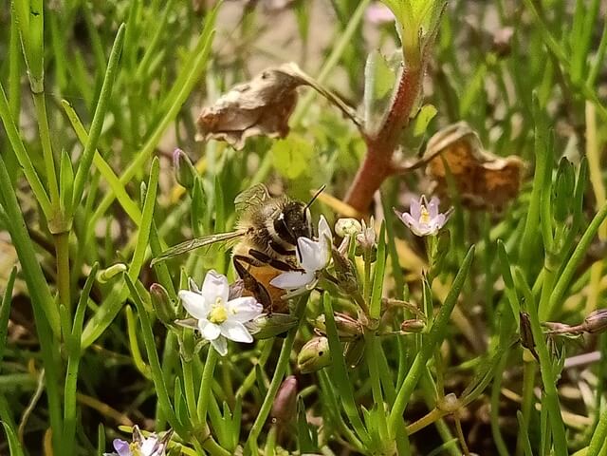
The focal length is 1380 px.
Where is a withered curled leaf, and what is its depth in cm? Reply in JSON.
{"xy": [261, 106], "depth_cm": 15.7}
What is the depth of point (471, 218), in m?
0.171
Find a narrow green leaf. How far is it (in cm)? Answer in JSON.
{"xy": [99, 119], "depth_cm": 12.7}
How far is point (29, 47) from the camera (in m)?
0.126
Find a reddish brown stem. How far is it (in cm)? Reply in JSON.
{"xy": [385, 142], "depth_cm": 15.0}
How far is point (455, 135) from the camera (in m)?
0.154
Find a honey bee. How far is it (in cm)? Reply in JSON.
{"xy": [260, 240], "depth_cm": 12.2}
